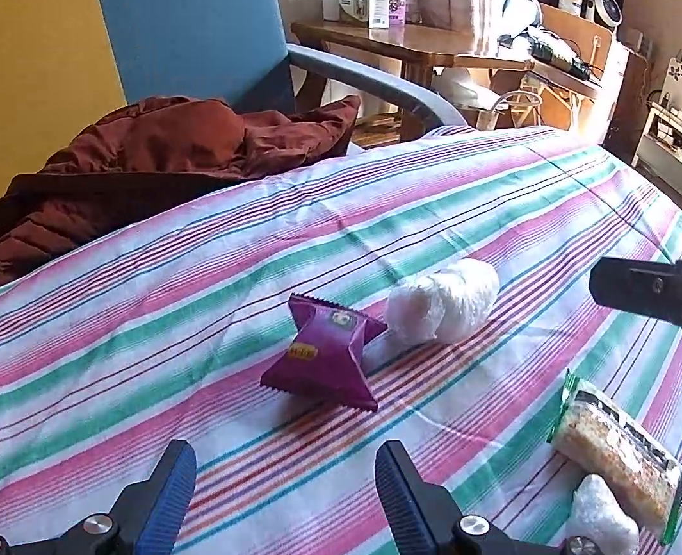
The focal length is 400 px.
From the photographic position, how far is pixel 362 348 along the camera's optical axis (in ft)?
0.653

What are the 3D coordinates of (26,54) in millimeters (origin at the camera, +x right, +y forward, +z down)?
(-552, 477, -462)

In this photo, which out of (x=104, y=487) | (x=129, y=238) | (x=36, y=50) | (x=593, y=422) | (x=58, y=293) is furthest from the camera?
(x=36, y=50)

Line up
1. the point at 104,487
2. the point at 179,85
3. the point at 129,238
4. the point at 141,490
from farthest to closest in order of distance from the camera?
the point at 179,85 > the point at 129,238 > the point at 104,487 > the point at 141,490

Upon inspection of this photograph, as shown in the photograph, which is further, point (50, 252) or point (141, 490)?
point (50, 252)

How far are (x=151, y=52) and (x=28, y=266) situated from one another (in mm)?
552

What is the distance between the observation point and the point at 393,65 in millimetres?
894

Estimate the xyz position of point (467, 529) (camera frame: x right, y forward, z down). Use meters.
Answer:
(0.029, 0.067, 0.051)

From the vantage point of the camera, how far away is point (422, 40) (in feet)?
2.974

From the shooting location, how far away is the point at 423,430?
0.626 feet

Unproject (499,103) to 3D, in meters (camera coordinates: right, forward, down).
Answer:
(0.469, 1.004, -0.516)

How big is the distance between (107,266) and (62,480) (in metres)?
0.164

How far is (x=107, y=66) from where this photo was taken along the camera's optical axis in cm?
59.1

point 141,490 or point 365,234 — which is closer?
point 141,490

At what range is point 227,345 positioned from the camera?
0.711 ft

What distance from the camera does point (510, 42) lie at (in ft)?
4.753

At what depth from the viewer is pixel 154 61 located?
0.642 metres

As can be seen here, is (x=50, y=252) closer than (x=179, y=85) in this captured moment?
Yes

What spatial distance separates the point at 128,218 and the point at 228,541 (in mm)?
327

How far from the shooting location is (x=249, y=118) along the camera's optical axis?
538 mm

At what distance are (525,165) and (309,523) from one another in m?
0.445

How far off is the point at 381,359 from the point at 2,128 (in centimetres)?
79.4

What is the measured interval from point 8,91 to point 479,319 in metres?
0.834
